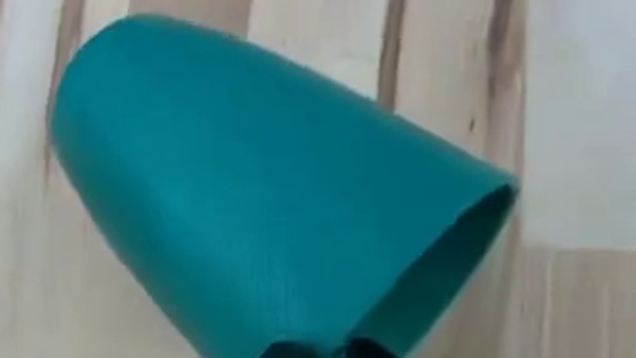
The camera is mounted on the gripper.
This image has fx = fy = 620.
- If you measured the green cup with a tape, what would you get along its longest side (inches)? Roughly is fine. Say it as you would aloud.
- four inches
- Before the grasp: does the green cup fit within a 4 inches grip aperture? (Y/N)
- Y
